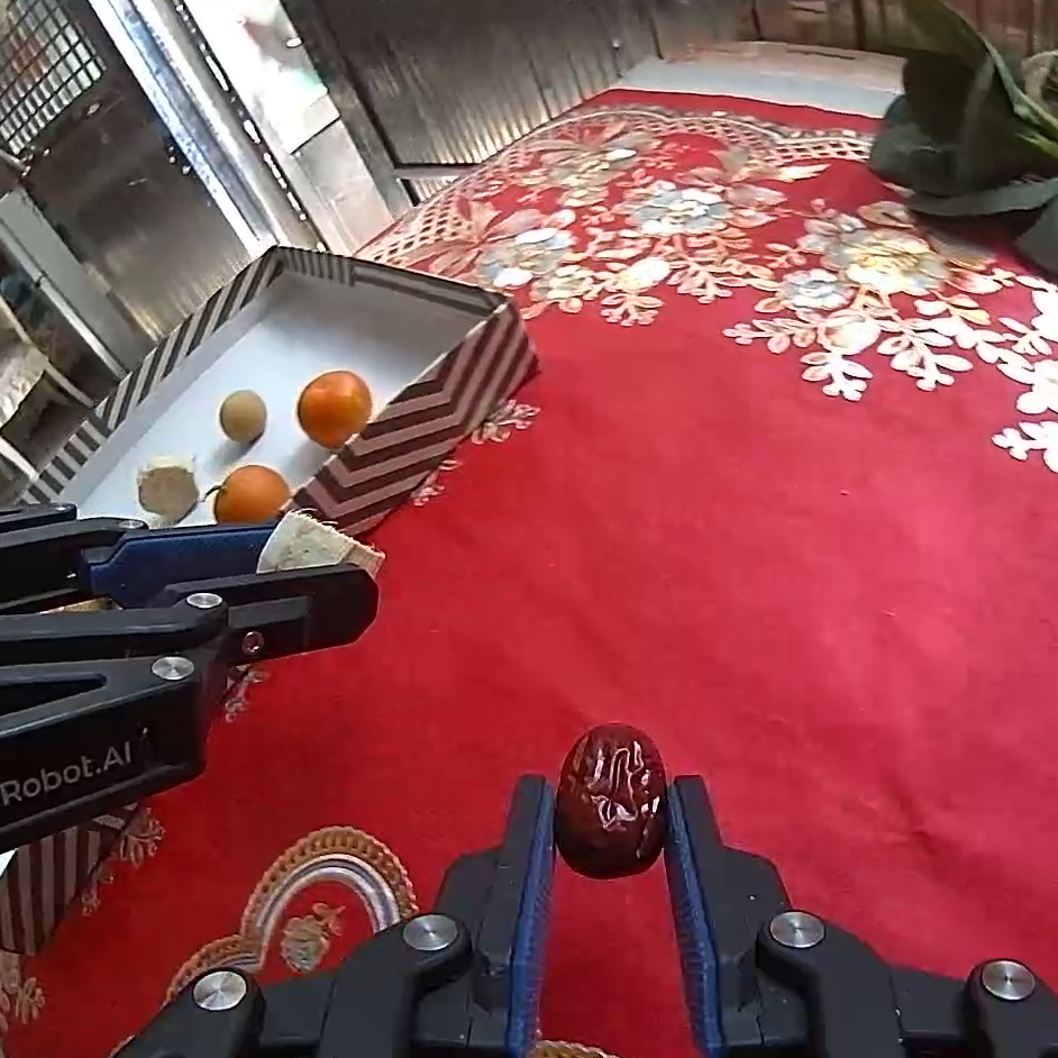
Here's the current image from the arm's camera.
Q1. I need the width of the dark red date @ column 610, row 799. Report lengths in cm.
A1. approx. 1.9 centimetres

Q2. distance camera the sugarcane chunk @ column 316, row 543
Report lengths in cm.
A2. approx. 15.3 centimetres

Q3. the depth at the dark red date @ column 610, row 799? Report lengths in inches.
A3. approx. 4.5 inches

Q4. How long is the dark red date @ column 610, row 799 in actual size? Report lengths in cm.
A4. approx. 2.8 centimetres

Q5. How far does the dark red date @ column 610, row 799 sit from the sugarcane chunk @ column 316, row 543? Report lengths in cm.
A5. approx. 9.2 centimetres

